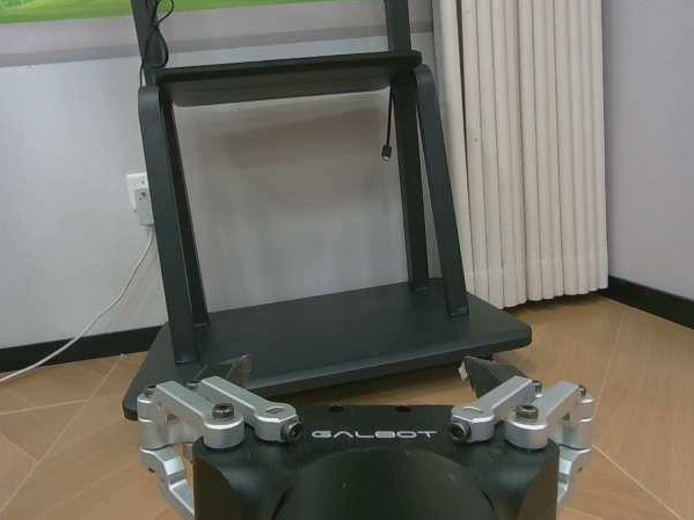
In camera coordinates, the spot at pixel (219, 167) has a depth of 1.085m.
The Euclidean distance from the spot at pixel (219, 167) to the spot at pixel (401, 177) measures 0.437m.
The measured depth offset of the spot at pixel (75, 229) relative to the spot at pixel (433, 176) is 0.163m.
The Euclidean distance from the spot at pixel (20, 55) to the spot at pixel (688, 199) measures 1.448m.
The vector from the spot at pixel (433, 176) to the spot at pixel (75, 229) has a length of 0.836m.
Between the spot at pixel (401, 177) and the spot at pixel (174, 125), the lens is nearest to the spot at pixel (174, 125).
